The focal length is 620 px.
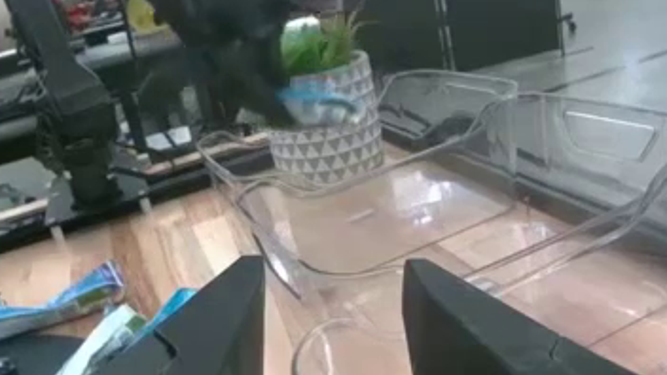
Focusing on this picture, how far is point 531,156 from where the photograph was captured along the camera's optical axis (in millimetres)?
550

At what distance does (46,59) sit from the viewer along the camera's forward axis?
0.659 meters

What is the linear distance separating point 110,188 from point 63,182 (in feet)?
0.315

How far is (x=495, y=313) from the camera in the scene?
8.5cm

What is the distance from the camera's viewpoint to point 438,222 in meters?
0.555

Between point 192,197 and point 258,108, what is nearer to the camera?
point 258,108

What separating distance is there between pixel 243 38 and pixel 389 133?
0.325 meters

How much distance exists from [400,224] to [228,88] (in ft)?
0.641

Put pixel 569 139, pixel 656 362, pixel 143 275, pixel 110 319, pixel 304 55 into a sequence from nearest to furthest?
1. pixel 656 362
2. pixel 110 319
3. pixel 569 139
4. pixel 143 275
5. pixel 304 55

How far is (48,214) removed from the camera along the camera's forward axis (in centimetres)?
71.4

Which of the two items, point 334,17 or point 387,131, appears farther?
point 387,131

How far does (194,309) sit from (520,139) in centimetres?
51.1

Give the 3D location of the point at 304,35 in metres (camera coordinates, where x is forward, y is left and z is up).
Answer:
(0.670, 0.033, 0.166)

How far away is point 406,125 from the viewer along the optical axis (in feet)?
2.515

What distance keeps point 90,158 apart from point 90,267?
158mm

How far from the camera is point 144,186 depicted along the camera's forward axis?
75.2 cm

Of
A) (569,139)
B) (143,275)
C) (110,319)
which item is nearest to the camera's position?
(110,319)

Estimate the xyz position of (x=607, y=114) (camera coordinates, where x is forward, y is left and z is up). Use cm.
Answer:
(45.0, -19.1, 5.2)

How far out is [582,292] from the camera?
42.3cm

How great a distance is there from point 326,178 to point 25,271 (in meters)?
0.341

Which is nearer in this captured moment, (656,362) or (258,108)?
(656,362)

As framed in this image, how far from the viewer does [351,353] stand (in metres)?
0.391

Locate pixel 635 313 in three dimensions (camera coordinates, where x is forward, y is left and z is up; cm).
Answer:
(39.4, -18.2, -7.6)
